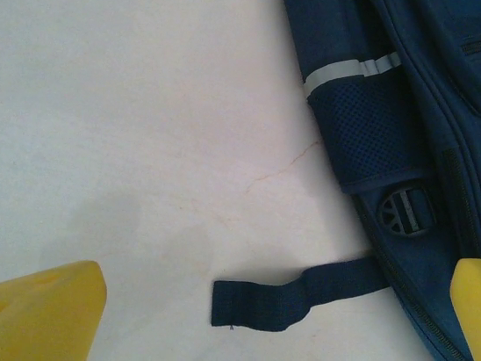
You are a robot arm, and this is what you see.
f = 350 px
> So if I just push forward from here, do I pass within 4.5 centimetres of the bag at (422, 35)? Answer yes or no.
No.
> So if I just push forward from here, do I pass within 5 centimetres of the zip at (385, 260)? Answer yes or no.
No.
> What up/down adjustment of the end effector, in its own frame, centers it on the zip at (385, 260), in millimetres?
The TCP, moving up or down in the gripper frame to center on the zip at (385, 260), needs to go 89 millimetres down.
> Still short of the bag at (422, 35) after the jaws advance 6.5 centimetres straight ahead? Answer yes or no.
Yes.
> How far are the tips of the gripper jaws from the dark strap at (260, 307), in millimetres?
roughly 116 millimetres
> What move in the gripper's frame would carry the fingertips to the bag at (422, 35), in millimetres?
Move the gripper 89 millimetres right, 44 millimetres up and 149 millimetres forward.
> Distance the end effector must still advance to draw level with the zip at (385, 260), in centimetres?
Around 10.1 centimetres forward.
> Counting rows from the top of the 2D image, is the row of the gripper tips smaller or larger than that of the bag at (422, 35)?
The row number is larger for the gripper tips.
